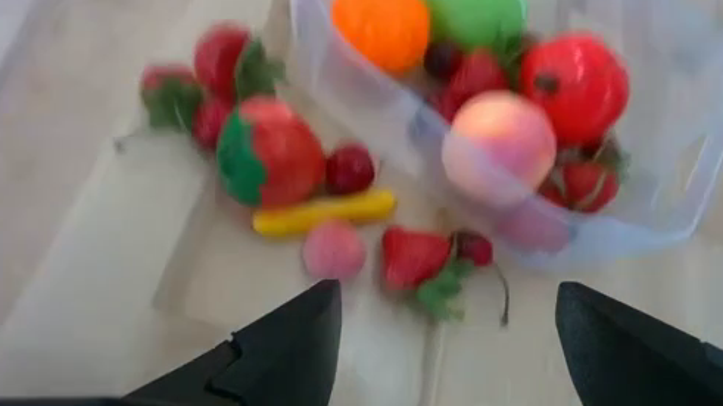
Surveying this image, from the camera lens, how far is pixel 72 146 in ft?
0.723

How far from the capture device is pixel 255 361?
69 millimetres

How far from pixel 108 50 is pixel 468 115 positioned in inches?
6.89

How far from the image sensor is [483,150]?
210 mm

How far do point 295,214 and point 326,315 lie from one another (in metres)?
0.127

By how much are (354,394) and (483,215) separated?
0.345 ft

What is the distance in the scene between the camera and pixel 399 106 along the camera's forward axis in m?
0.261

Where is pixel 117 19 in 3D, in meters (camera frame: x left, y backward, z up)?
(0.120, -0.249, 0.090)

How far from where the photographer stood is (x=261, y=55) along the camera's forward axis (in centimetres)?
22.8

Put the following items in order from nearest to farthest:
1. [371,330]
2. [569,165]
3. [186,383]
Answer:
[186,383] < [371,330] < [569,165]

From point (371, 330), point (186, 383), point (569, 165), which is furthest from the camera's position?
point (569, 165)

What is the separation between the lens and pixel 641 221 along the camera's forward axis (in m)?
0.266

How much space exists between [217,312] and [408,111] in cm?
14.0

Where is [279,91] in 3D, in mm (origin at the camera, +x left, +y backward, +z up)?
(41, -250, 57)

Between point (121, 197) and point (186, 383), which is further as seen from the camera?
point (121, 197)

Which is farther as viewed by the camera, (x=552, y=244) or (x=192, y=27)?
(x=192, y=27)

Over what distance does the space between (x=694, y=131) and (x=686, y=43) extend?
8.3 cm

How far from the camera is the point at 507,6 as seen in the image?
0.251 metres

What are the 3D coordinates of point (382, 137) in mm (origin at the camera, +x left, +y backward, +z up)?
(-11, -252, 34)

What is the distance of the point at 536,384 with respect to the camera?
0.216 metres

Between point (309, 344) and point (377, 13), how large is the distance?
19.3cm

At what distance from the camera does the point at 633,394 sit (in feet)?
0.235

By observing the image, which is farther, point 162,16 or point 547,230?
point 162,16
